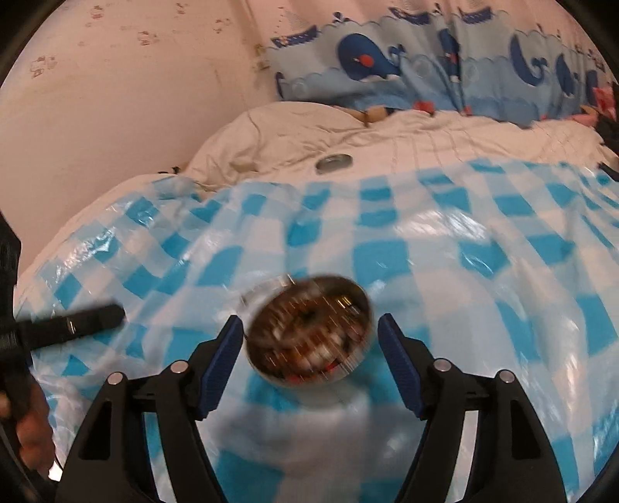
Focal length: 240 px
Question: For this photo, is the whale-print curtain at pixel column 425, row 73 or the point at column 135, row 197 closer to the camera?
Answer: point at column 135, row 197

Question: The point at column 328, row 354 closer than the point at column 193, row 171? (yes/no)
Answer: yes

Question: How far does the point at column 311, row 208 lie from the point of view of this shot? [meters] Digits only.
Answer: 0.401

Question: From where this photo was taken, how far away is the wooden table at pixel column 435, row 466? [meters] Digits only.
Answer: wooden table not found

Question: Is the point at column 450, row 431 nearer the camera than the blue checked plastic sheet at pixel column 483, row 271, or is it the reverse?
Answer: point at column 450, row 431

